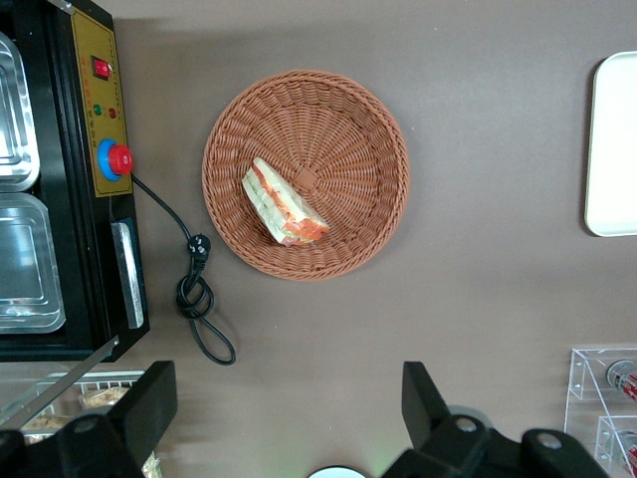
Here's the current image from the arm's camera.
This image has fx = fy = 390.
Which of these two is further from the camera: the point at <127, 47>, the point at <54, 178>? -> The point at <127, 47>.
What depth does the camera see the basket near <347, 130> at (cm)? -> 56.5cm.
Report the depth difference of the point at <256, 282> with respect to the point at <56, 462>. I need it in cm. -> 54.0cm.
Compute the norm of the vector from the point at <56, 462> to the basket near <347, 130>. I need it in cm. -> 53.0cm.
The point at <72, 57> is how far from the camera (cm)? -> 44.8cm.
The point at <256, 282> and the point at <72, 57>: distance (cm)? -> 38.4cm.
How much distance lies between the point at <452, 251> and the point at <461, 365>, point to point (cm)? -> 20.1cm.
